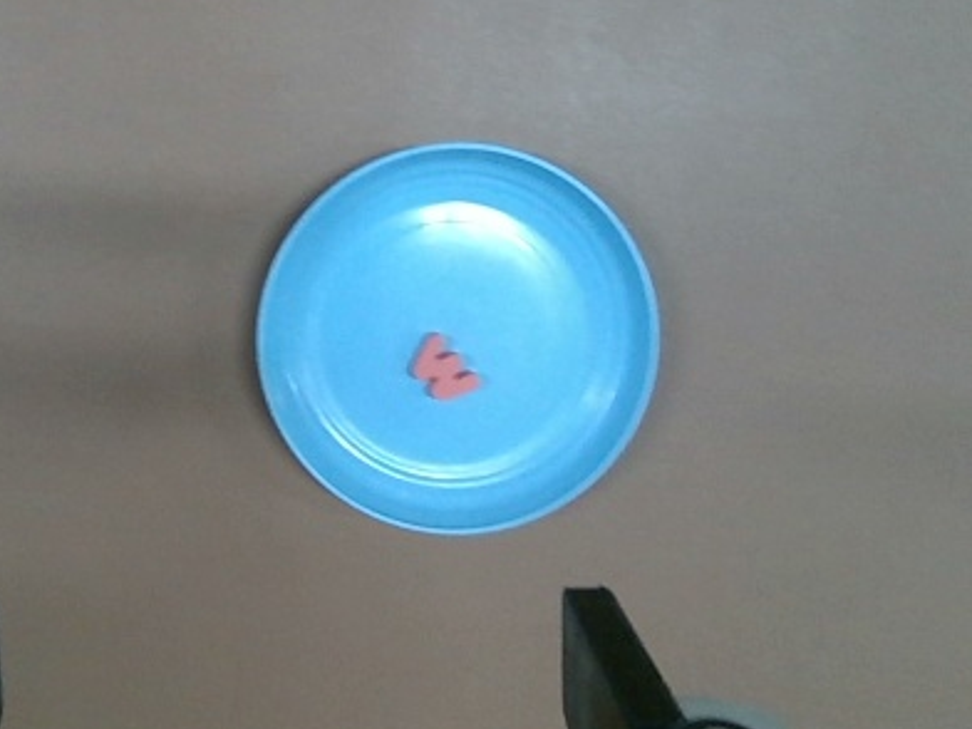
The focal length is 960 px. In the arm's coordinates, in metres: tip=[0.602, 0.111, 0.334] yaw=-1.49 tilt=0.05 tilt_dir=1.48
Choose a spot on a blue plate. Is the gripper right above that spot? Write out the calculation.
Blue plate: pixel (457, 323)
Spot straight below the gripper: (346, 302)
Offset right in the image ≈ 0.056 m
Offset up in the image ≈ -0.012 m
Image right, in the arm's axes = (cos(yaw), sin(yaw)) = (cos(-1.49), sin(-1.49)) = (0.081, -0.997)
Image up, in the arm's axes = (-sin(yaw), cos(yaw)) = (0.997, 0.081)
Move = offset right × image right + offset up × image up = 0.056 × (0.081, -0.997) + (-0.012) × (0.997, 0.081) = (-0.007, -0.057) m
New position = tip + move = (0.602, 0.111) + (-0.007, -0.057) = (0.595, 0.054) m
Length of the move = √((-0.007)² + (-0.057)²) = 0.057 m
Lined up (within 0.02 m)? 0.057 ≥ 0.02, so no
